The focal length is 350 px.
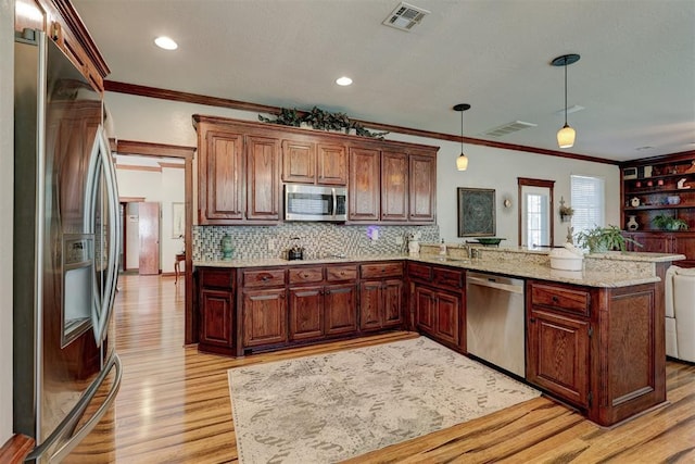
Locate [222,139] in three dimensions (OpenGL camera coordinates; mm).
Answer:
(-1374, 1011, -3840)

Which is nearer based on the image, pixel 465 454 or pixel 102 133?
pixel 102 133

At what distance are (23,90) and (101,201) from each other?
52 cm

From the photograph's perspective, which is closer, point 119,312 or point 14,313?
point 14,313

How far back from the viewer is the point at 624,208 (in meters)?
8.00

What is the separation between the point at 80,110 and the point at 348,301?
3245mm

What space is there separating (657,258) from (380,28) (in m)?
2.68

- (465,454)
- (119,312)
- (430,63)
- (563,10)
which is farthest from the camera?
(119,312)

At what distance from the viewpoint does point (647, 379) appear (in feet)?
8.31

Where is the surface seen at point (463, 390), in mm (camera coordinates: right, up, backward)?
(928, -1272, -2812)

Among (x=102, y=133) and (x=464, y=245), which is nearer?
(x=102, y=133)

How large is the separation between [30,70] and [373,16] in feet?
7.15

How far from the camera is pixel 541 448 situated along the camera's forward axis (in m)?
2.09

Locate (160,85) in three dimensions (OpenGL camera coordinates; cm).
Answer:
(-202, 158, -378)

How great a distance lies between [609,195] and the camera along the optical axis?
7883 millimetres

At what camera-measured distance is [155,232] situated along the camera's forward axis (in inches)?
369

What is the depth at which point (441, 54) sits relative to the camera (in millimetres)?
3111

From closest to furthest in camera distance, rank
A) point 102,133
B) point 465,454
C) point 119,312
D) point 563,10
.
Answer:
point 102,133 → point 465,454 → point 563,10 → point 119,312

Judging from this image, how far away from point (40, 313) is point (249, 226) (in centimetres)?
330

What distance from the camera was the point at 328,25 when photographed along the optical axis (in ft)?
8.75

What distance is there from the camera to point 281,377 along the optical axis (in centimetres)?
308

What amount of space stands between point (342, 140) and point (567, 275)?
2.93m

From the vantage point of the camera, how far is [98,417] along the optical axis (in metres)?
1.41
